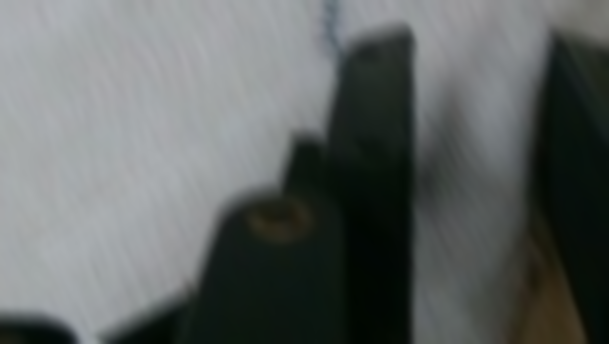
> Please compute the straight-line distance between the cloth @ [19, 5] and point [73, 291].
48 mm
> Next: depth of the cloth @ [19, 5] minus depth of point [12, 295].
22 mm
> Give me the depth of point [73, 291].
97 mm
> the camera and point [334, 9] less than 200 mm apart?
yes
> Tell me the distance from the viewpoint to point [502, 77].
92 mm
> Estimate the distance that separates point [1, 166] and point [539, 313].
71 mm
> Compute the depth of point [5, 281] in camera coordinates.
100 mm
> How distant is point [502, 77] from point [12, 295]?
64 mm
